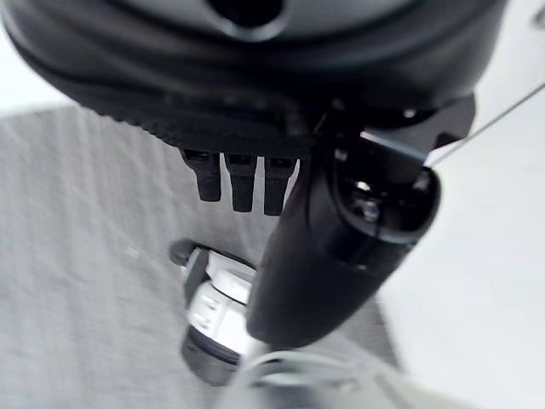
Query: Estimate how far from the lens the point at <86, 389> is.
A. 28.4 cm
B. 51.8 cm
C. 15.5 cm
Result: B
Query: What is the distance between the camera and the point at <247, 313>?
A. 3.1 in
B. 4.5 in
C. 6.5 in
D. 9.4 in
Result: B
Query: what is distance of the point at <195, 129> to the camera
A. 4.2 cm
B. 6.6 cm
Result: B
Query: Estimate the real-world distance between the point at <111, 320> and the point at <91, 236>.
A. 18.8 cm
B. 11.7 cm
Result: A
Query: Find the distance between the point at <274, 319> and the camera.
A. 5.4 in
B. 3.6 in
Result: B
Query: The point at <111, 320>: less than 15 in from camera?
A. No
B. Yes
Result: A
